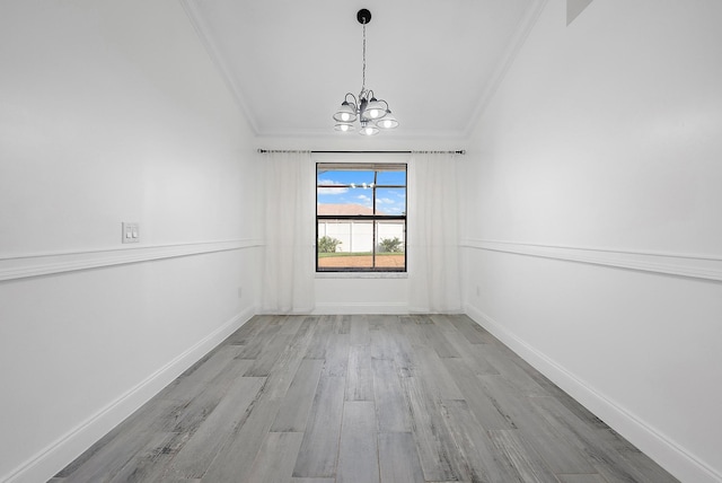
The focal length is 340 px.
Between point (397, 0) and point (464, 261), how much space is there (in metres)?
3.04

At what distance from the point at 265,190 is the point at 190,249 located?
1830 mm

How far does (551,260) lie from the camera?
2570mm

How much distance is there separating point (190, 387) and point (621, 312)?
2787 millimetres

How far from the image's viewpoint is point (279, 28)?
296 cm

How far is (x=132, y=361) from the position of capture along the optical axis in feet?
6.79

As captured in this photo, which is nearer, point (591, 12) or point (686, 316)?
point (686, 316)

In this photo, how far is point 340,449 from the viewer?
1.69m

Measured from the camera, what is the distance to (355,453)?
1663 millimetres

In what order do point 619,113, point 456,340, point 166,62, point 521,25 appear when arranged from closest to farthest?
point 619,113 < point 166,62 < point 521,25 < point 456,340

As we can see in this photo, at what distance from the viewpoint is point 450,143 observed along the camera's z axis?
4.51 meters

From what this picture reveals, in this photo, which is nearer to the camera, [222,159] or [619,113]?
[619,113]

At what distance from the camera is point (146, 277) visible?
2230mm

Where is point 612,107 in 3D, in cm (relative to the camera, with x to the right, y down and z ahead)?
(145, -77, 194)

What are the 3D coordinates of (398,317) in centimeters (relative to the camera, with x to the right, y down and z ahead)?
(49, 98, 435)

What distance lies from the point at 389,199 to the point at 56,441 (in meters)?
4.03

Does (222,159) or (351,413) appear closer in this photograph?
(351,413)

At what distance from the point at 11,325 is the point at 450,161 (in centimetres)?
428

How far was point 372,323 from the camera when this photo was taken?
4090mm

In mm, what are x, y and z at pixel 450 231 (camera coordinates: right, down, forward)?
(1192, -127, 4469)

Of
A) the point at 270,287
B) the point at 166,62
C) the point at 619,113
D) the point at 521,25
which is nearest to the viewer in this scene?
the point at 619,113

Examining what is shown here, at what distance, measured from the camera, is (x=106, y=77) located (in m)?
1.86

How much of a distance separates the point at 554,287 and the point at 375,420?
1640 mm
